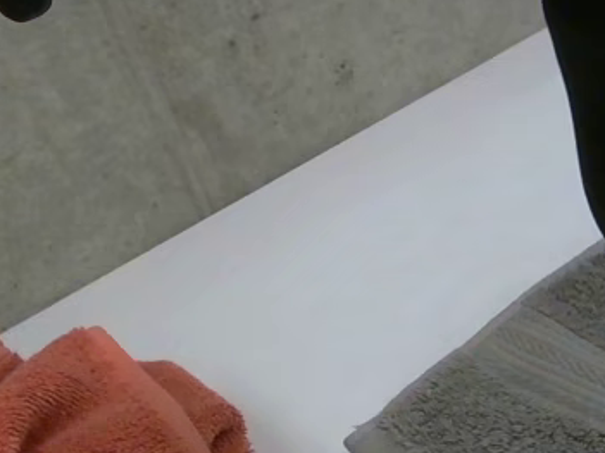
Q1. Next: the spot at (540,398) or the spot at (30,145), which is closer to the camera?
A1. the spot at (540,398)

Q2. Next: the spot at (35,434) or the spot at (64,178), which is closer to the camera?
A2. the spot at (35,434)

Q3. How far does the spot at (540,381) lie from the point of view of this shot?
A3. 27.9 centimetres

